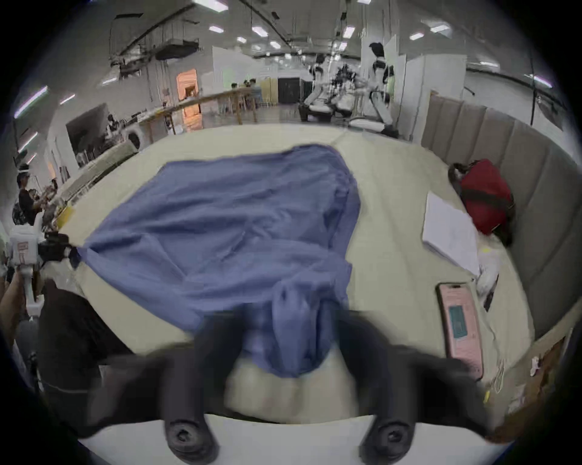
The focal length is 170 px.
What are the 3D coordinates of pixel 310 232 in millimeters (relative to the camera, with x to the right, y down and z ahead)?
(27, 0, 245)

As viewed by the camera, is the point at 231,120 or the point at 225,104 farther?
the point at 225,104

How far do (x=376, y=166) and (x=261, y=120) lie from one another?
4304 millimetres

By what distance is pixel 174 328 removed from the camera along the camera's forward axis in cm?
16.3

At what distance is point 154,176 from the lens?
45.3 cm

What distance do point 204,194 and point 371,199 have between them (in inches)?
13.84

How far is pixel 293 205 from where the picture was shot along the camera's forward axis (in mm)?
288

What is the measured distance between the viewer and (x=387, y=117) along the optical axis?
1749 mm

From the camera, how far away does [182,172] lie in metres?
0.43

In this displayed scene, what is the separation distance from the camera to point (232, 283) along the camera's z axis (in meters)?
0.15

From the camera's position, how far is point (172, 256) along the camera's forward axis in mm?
228

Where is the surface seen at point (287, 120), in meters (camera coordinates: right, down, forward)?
(-0.079, -2.701, 3.561)

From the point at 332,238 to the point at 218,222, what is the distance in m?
0.19

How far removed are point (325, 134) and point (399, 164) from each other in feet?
1.28

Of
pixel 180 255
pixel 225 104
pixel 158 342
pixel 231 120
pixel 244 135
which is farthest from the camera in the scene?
pixel 225 104

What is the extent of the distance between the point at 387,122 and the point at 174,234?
2.64 metres

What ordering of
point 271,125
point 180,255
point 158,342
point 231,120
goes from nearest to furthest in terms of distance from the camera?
1. point 158,342
2. point 180,255
3. point 271,125
4. point 231,120

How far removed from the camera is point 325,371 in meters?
0.14

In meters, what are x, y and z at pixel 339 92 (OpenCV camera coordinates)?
(1.282, -3.760, 3.482)

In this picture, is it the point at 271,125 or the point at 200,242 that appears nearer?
the point at 200,242

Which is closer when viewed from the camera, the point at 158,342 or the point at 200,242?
the point at 158,342

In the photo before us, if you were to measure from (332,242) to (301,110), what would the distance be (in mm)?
3768

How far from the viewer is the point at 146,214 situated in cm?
28.4
